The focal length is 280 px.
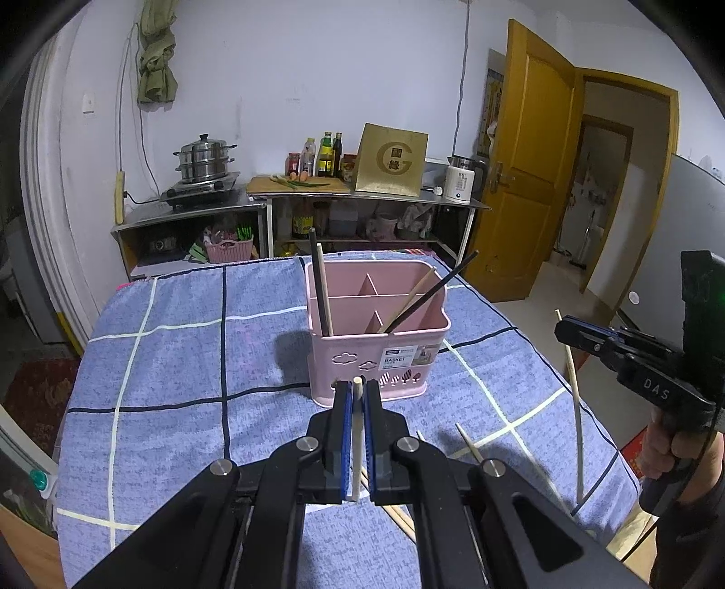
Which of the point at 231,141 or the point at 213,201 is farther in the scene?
the point at 231,141

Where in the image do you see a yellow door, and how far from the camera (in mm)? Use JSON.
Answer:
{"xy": [535, 153], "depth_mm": 1208}

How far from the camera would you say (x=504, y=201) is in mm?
1365

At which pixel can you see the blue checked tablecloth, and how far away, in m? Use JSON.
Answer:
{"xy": [172, 371], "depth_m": 0.315}

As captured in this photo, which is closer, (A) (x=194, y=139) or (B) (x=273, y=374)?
(B) (x=273, y=374)

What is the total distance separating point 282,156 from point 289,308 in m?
1.243

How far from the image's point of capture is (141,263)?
40.67 inches

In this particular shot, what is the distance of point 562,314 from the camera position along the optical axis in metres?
1.902

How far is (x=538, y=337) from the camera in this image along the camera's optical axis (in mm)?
1619

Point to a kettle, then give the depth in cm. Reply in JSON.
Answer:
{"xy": [464, 177], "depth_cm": 115.5}

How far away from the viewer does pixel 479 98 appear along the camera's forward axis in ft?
4.133

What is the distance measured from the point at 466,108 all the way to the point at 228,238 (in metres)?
1.609

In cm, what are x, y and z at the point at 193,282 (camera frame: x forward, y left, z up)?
(46.7, 31.9, 6.8)

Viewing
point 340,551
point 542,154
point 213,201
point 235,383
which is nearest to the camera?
point 340,551

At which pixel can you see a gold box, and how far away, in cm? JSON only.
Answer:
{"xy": [391, 158], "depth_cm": 104.4}

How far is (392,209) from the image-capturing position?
156.8 cm

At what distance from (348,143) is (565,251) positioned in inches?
126.54

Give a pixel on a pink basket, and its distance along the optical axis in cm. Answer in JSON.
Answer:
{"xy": [378, 357], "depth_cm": 28.5}

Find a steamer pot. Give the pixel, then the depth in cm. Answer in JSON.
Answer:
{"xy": [206, 156], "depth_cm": 93.2}

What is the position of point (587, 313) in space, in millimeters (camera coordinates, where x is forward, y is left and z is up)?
(2010, -2193, 36)

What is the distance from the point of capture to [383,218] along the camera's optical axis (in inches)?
61.00

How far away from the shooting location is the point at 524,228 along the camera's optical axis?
153.4 centimetres

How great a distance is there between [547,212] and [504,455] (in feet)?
6.263
